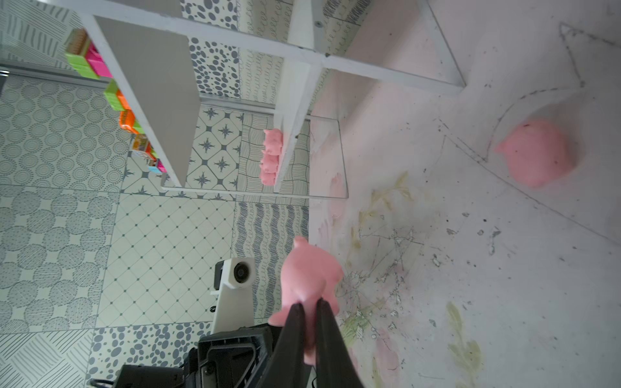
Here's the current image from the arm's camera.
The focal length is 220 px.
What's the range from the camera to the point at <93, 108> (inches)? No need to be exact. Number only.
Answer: 27
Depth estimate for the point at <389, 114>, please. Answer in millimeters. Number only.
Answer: 349
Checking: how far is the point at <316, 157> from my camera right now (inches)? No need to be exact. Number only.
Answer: 28
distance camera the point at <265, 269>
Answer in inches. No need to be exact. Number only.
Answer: 29
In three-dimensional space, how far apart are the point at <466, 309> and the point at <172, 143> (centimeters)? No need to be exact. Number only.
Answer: 41
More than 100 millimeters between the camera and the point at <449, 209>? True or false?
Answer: True
